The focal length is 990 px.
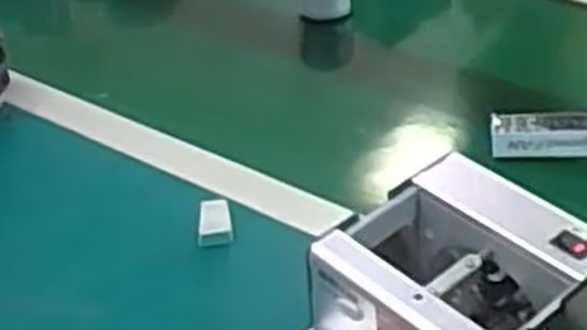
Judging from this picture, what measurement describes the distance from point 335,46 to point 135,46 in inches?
10.38

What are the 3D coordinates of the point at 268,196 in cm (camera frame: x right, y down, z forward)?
(-2.1, 2.6, 82.0)

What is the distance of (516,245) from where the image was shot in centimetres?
54.8

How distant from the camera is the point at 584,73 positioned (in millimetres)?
1358

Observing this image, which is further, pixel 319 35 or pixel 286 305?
pixel 319 35

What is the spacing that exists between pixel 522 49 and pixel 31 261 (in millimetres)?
829

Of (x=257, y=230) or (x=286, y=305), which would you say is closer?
(x=286, y=305)

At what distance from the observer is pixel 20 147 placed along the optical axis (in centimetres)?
88.8

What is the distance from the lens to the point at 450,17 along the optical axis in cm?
140.1

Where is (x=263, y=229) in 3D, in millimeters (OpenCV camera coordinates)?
(-24, 51, 788)

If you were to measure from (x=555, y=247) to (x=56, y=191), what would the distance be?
464 millimetres

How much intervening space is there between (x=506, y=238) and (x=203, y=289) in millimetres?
273

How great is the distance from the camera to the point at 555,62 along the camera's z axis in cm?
137.1

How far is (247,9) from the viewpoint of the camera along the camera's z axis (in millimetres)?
1177

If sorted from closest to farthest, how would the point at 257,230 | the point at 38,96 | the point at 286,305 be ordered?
the point at 286,305
the point at 257,230
the point at 38,96

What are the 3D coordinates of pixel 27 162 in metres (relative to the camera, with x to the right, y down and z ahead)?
(-0.236, -0.002, 0.873)

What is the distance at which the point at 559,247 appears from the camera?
1.761 ft

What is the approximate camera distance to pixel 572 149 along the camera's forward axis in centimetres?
82.1

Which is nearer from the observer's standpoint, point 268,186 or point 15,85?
point 268,186

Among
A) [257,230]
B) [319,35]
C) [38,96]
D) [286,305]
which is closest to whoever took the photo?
[286,305]

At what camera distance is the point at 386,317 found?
20.48 inches

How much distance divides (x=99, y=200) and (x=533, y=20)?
2.489 feet

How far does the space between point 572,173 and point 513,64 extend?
0.569 metres
